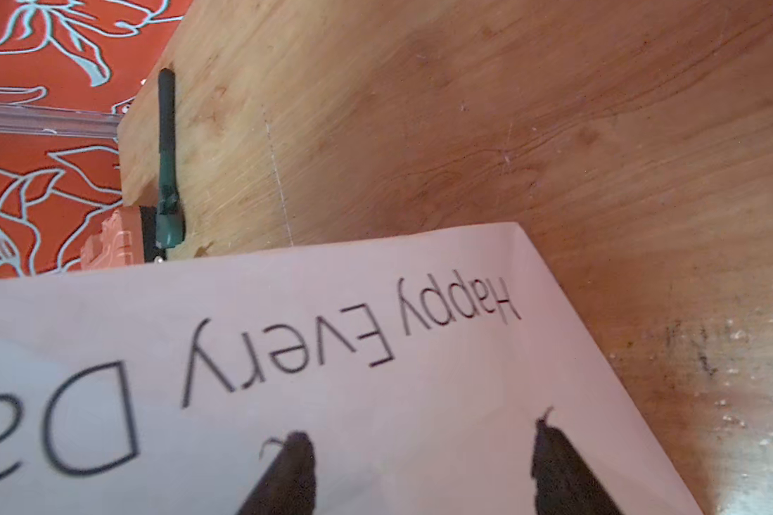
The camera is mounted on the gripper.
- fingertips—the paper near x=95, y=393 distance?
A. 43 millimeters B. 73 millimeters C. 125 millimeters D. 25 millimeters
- B
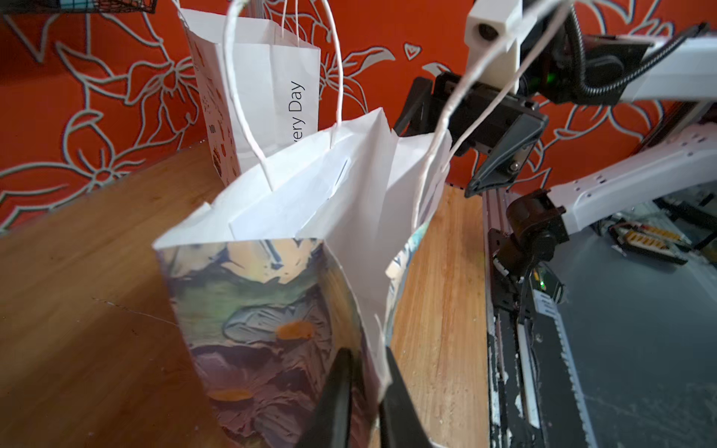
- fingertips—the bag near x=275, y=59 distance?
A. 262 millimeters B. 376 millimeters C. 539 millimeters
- B
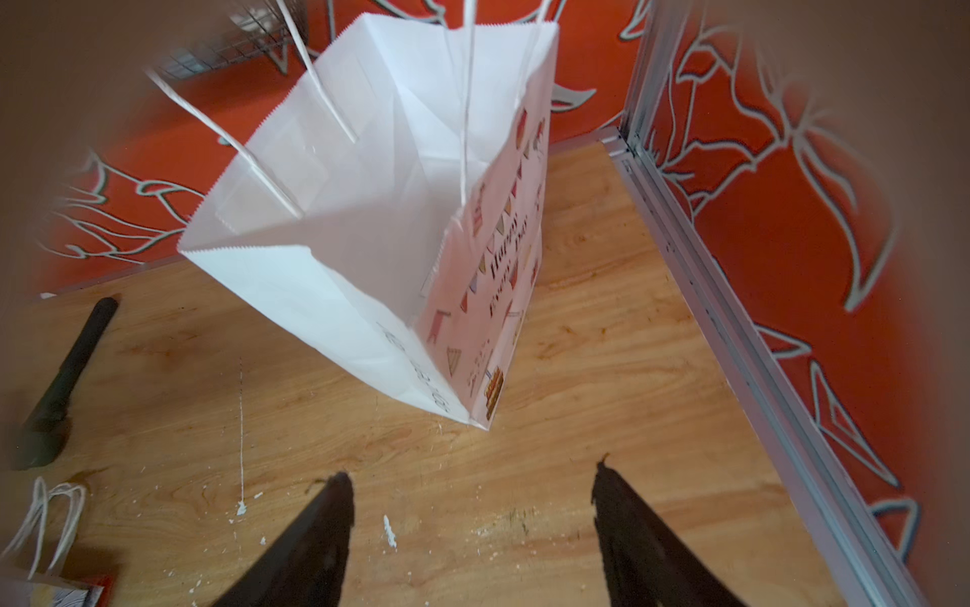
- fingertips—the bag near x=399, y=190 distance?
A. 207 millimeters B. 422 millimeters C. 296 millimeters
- C
